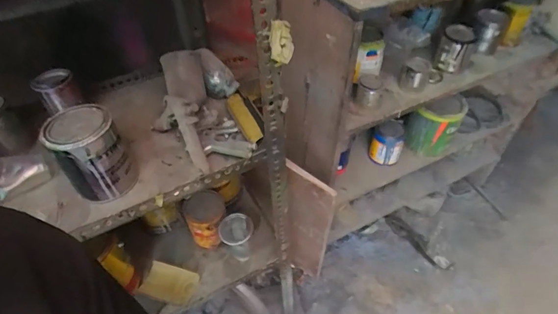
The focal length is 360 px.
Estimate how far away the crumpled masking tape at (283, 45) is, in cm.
50.3
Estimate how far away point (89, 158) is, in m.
0.561
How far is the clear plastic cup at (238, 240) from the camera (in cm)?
94.9
